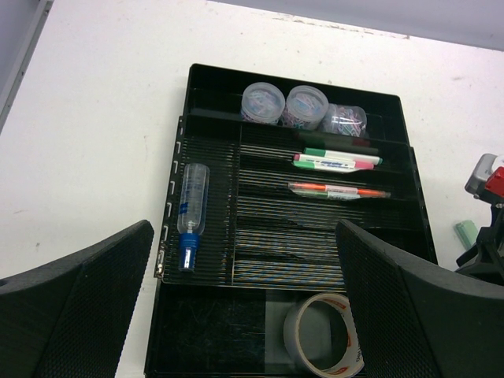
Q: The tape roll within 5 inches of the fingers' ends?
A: nope
